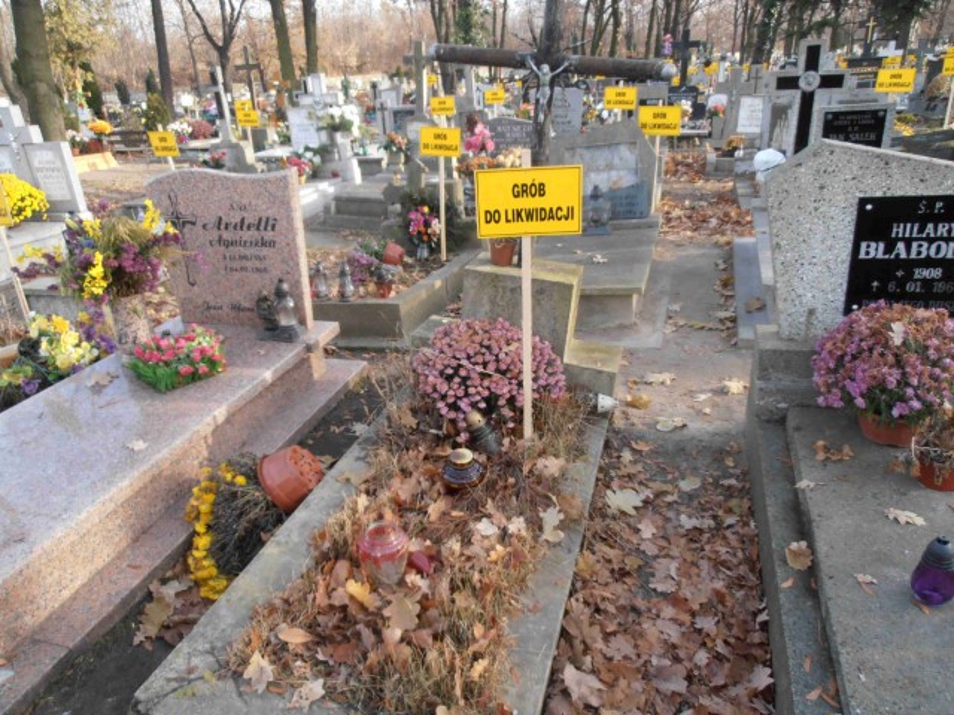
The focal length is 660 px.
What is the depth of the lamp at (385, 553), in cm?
197.8
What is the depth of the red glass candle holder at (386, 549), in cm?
197.8
